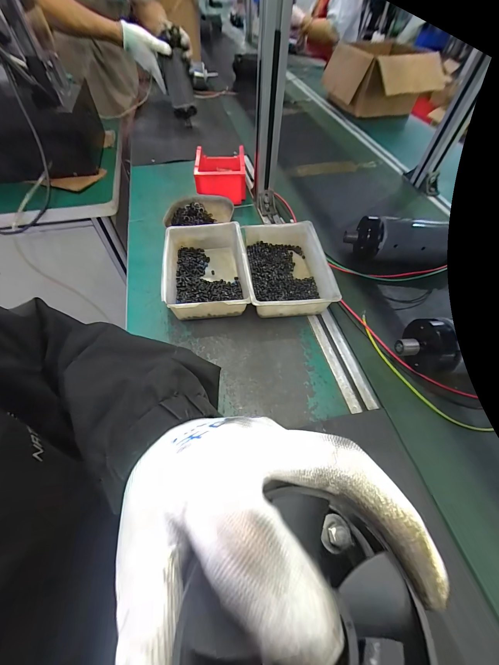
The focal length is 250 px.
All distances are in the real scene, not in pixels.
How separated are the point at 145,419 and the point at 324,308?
32.8 cm

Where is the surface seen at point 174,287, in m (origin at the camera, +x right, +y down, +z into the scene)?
(-0.130, -0.079, 0.436)

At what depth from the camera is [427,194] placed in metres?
0.628

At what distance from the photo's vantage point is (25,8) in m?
0.496

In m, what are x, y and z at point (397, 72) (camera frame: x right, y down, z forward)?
(0.428, -0.750, 0.726)

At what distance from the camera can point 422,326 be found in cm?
35.4

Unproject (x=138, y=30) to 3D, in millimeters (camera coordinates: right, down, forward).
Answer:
(-305, -833, 693)

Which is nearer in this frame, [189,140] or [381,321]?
[381,321]

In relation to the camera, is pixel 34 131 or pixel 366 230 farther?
pixel 34 131

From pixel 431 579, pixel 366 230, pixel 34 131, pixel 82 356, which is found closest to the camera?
pixel 431 579

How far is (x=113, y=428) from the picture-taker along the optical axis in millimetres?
158

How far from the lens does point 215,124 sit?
3.088ft

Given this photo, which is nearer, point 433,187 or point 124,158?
point 433,187

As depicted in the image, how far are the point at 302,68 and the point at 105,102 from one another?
828 mm

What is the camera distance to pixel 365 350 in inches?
15.74

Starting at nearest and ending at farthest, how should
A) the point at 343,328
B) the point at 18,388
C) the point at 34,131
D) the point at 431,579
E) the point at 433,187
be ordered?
the point at 431,579 → the point at 18,388 → the point at 343,328 → the point at 34,131 → the point at 433,187

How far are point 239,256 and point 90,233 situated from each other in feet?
1.517

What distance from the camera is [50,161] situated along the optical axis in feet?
1.986

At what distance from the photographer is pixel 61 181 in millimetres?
615

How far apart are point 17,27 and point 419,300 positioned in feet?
2.957

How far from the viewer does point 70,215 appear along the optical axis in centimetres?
58.7

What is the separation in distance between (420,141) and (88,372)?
4.124ft

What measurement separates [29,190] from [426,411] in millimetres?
937
